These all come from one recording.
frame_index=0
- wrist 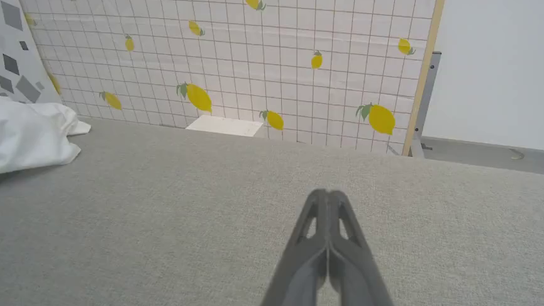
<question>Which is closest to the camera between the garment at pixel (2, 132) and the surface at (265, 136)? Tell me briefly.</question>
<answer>Should be the garment at pixel (2, 132).</answer>
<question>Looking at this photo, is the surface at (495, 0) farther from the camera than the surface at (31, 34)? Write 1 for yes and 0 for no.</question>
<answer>0</answer>
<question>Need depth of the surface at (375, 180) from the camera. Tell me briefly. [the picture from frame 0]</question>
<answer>I'd say 36.7 cm.</answer>
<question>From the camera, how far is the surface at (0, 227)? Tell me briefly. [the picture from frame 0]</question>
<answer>It's 32.5 cm away.</answer>
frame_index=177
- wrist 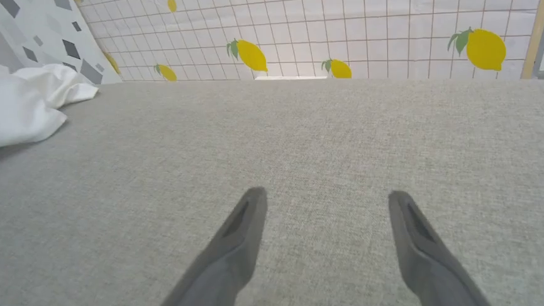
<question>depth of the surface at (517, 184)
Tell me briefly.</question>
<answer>Depth: 12.8 cm.</answer>
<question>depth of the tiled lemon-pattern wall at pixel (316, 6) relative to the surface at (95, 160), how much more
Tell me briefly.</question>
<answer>The gap is 49.9 cm.</answer>
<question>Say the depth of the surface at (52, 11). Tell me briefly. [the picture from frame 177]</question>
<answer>Looks like 114.7 cm.</answer>
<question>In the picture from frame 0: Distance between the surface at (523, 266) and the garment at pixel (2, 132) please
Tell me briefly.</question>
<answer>About 54.8 cm apart.</answer>
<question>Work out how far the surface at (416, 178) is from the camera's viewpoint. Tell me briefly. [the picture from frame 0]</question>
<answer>I'd estimate 36.9 cm.</answer>
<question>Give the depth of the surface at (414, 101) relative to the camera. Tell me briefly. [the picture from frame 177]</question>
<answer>Somewhere near 21.7 cm.</answer>
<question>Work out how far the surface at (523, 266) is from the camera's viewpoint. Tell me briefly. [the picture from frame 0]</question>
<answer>I'd say 24.5 cm.</answer>
